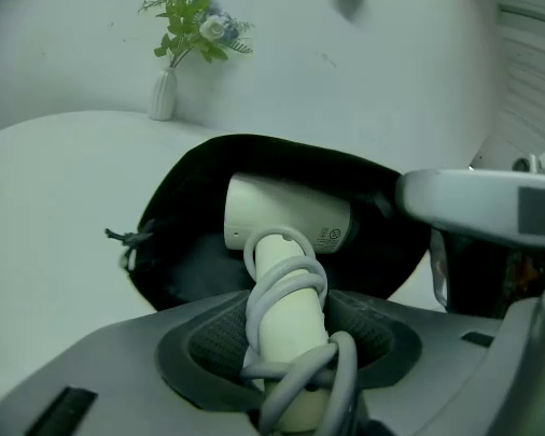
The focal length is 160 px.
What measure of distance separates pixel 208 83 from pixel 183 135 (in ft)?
0.557

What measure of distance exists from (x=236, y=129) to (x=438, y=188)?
1.634ft

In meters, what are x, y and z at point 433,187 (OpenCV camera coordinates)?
(0.074, -0.014, 0.054)

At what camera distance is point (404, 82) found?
0.407 m

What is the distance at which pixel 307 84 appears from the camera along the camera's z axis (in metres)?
0.391

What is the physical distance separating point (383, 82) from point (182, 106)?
679 millimetres

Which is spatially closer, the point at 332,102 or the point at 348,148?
the point at 332,102

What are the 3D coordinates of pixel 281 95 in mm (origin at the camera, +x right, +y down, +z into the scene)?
(20, -355, 401)

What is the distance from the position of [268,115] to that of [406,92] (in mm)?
605

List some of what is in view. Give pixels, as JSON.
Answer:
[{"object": "grey cord", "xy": [295, 282]}, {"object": "black cloth bag", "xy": [177, 242]}, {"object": "hair dryer", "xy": [285, 218]}]

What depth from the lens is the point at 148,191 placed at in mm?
170

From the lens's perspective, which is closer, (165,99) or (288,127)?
(165,99)

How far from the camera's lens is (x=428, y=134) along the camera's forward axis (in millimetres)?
604

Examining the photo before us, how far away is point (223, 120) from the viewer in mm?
415

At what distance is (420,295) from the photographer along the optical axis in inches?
8.39

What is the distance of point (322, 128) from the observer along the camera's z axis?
19.64 inches

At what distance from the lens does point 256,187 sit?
0.113 metres

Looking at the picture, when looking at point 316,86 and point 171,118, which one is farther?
point 316,86
